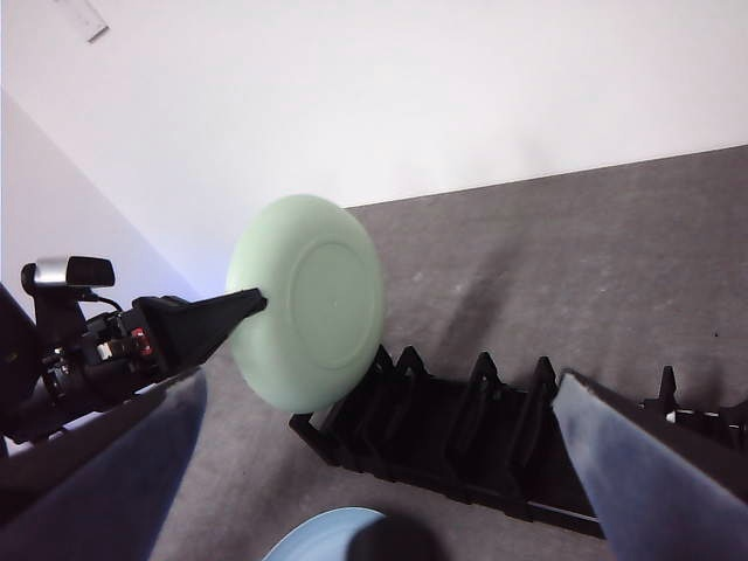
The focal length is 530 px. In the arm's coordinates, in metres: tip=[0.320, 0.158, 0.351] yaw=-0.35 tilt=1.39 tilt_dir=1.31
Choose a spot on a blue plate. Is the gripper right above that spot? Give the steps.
Blue plate: at (323, 538)
Spot straight below the gripper: below the image
Gap right in the image ≈ -0.211 m
Gap up in the image ≈ 0.190 m
Image right, in the arm's axes = (cos(yaw), sin(yaw)) = (cos(-0.35), sin(-0.35)) = (0.939, -0.343)
Image up, in the arm's axes = (-sin(yaw), cos(yaw)) = (0.343, 0.939)
Move = gap right × image right + gap up × image up = -0.211 × (0.939, -0.343) + 0.190 × (0.343, 0.939) = (-0.133, 0.251) m
Target = tip + move = (0.320, 0.158) + (-0.133, 0.251) = (0.187, 0.409) m
Distance to move = √((-0.133)² + 0.251²) = 0.284 m
Lined up (within 0.02 m)? 0.284 ≥ 0.02, so no
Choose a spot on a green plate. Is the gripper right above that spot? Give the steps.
Green plate: at (302, 353)
Spot straight below the gripper: below the image
Gap right in the image ≈ -0.133 m
Gap up in the image ≈ 0.219 m
Image right, in the arm's axes = (cos(yaw), sin(yaw)) = (cos(-0.35), sin(-0.35)) = (0.939, -0.343)
Image up, in the arm's axes = (-sin(yaw), cos(yaw)) = (0.343, 0.939)
Move = gap right × image right + gap up × image up = -0.133 × (0.939, -0.343) + 0.219 × (0.343, 0.939) = (-0.050, 0.251) m
Target = tip + move = (0.320, 0.158) + (-0.050, 0.251) = (0.270, 0.409) m
Distance to move = √((-0.050)² + 0.251²) = 0.256 m
Lined up (within 0.02 m)? 0.256 ≥ 0.02, so no
